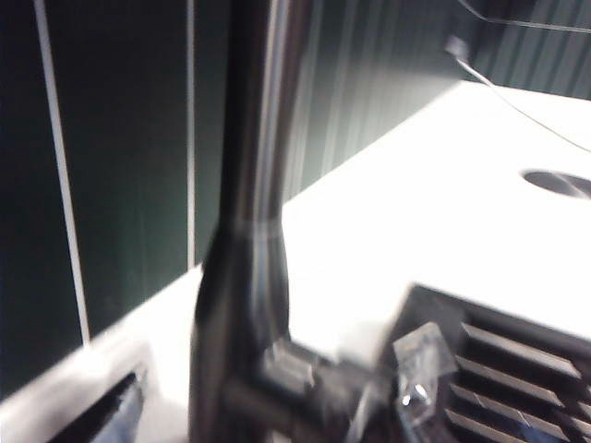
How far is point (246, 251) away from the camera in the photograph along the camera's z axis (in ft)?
0.49

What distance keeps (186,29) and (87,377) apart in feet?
0.56

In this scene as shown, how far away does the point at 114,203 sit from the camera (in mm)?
194

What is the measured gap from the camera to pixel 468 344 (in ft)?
1.16

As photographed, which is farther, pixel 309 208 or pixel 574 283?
pixel 574 283

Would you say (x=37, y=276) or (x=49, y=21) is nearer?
(x=49, y=21)

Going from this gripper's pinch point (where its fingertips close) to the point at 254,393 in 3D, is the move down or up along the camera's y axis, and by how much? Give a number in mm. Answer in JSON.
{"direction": "down", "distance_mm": 28}

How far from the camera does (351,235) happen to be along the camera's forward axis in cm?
47.1

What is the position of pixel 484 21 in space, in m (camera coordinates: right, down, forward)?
(0.705, -0.784, 1.642)

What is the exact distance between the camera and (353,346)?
1.013ft

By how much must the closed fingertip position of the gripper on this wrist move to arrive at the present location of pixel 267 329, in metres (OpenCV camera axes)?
(-0.005, 0.003, 0.067)

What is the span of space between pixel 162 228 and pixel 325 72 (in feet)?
0.74

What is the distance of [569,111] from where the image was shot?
1.52 meters

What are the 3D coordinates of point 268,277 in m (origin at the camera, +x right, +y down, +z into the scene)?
(-0.013, 0.020, 0.156)

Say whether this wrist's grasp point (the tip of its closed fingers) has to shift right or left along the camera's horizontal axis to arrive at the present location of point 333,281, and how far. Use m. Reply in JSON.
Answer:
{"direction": "right", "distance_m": 0.037}

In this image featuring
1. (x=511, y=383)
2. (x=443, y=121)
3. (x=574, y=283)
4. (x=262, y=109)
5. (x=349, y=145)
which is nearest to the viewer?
(x=262, y=109)

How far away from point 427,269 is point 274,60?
1.126ft

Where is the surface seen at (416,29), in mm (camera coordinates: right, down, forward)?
(180, -306, 670)

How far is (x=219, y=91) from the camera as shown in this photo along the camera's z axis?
0.797 feet

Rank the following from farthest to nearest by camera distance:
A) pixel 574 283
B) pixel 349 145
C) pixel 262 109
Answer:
pixel 349 145 → pixel 574 283 → pixel 262 109

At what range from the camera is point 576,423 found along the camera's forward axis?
33.2 cm

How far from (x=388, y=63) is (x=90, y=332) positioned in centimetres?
50.6

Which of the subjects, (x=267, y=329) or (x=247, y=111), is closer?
(x=247, y=111)

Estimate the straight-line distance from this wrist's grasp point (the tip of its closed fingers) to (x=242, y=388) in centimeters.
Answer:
7.5

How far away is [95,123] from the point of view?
0.563 feet

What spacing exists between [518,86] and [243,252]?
6.112 feet
